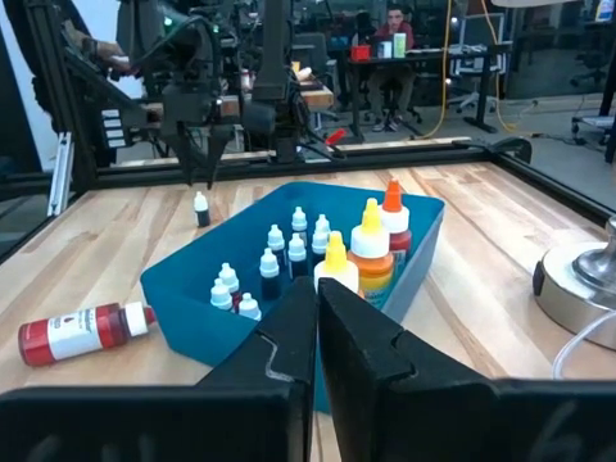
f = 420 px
(1) Hey, which is nearer the camera, the spot at pixel [171, 127] or the spot at pixel [8, 66]?
Solution: spot at pixel [171, 127]
(2) Hey, which is nearer the camera, the spot at pixel [460, 293] or the spot at pixel [366, 77]?
Solution: spot at pixel [460, 293]
(3) Hey, which is nearer the camera, the spot at pixel [435, 89] or the spot at pixel [411, 372]?
Solution: spot at pixel [411, 372]
(4) Guess how far the spot at pixel [157, 31] is from the lens. (Unit: cm) Number only.
Solution: 41.7
(5) If you measured straight from the spot at pixel [8, 66] to the spot at pixel [435, 89] with a ruler, what would you get? (Unit: cm) Number only.
Solution: 340.6
(6) How far is the spot at pixel [157, 31] located from the spot at pixel [171, 127]? (Unit: cm) Number only.
Solution: 10.4
(7) The spot at pixel [411, 372] to the spot at pixel [366, 77], how far? (Unit: cm) Number only.
Solution: 375.8
